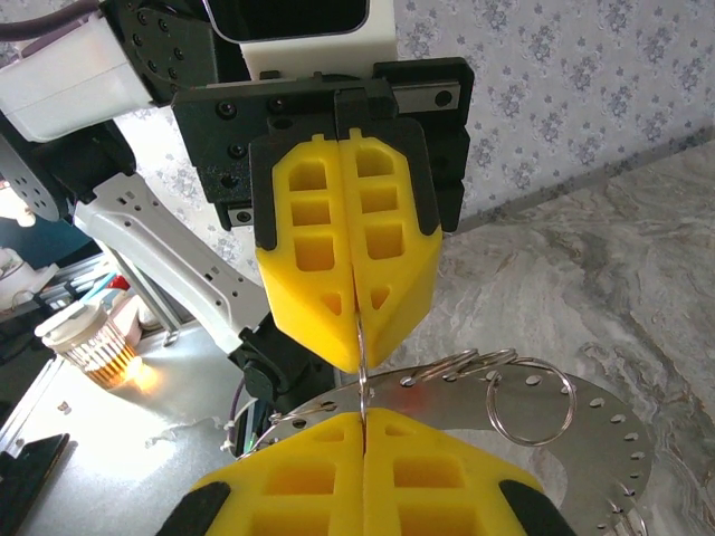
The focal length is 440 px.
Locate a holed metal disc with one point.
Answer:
(603, 429)

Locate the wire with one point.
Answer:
[363, 394]

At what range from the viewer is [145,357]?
2.427ft

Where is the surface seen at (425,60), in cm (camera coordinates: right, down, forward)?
(2.3, -7.3, 15.1)

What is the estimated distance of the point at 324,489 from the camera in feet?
0.24

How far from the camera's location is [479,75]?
65.0 cm

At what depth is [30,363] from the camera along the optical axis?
271.7cm

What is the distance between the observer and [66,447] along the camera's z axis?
0.62 metres

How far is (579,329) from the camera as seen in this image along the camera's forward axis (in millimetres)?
483

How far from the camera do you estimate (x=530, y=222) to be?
679mm

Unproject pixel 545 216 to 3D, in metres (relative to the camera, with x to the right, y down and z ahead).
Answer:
(0.291, -0.082, 0.678)

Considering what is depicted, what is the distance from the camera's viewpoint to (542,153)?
729 mm

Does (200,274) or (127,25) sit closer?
(127,25)

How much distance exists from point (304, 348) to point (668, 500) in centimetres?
32.7

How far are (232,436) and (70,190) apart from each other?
0.33 metres

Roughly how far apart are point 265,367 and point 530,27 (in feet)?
1.95

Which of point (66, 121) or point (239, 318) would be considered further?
point (239, 318)

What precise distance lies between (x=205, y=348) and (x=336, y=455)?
68.2 cm

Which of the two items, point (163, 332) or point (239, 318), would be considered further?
point (163, 332)
